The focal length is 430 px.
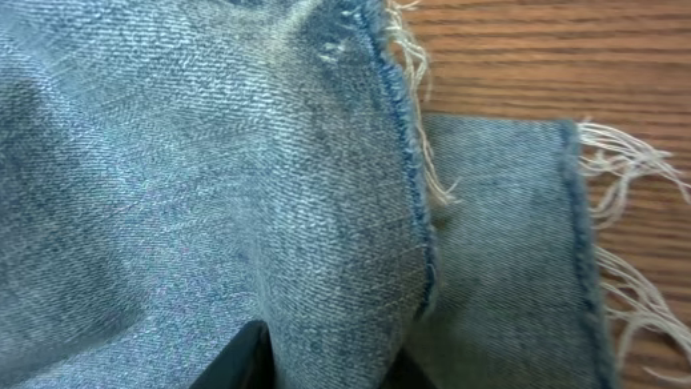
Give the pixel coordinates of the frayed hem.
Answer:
(416, 123)

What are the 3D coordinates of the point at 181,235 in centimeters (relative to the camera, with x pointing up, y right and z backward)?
(-1.0, -4.2, -10.7)

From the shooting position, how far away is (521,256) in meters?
0.11

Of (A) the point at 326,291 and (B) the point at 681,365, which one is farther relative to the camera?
(B) the point at 681,365

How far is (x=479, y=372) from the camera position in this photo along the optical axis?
0.10 metres

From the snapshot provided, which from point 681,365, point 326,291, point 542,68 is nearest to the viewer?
point 326,291

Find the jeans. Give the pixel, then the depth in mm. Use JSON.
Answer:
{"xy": [157, 177], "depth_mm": 105}

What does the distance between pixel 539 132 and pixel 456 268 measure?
0.144ft

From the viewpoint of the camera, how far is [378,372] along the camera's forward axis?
0.07 metres

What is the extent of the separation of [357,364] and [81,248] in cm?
8.1

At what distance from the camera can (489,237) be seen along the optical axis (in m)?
0.11

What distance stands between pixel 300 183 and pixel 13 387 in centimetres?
10.1

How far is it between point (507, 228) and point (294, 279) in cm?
6.0

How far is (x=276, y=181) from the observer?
3.20 inches

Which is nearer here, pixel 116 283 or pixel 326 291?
pixel 326 291

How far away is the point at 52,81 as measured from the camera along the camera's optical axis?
100 mm

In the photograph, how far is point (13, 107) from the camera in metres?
0.10

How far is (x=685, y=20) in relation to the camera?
0.12 meters

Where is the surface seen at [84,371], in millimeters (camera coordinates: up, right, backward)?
(-46, -68, -108)
